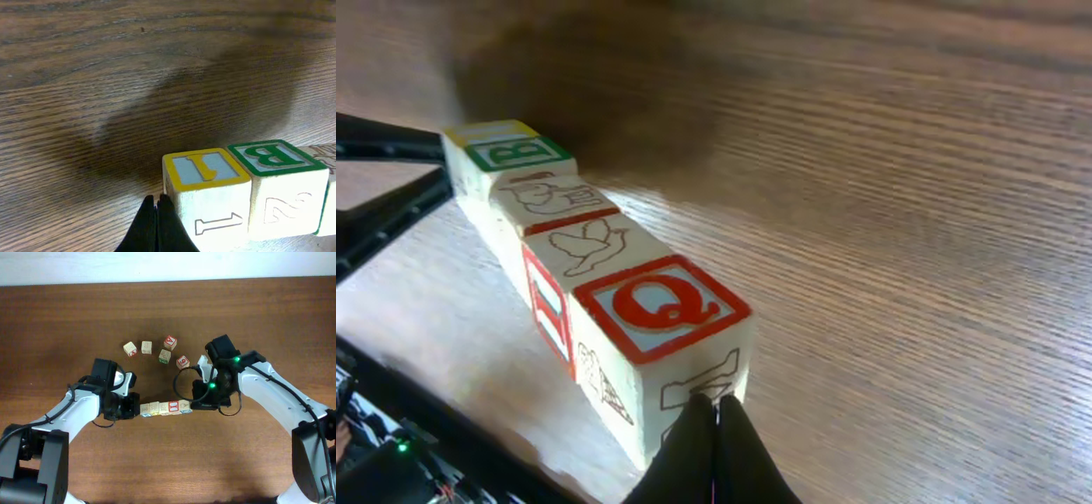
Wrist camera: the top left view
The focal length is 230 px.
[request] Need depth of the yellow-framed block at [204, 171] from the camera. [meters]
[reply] Approximately 0.09 m.
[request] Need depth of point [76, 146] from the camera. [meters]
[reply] Approximately 0.08 m.
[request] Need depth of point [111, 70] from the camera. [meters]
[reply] Approximately 0.08 m.
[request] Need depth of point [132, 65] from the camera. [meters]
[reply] Approximately 0.09 m.
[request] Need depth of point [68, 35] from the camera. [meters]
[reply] Approximately 0.07 m.
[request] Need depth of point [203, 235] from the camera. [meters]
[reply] Approximately 0.09 m.
